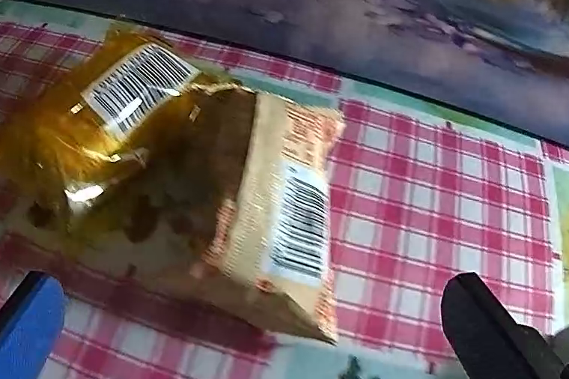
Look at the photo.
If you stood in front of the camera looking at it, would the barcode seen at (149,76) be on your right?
yes
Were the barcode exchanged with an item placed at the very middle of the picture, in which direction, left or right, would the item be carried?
left
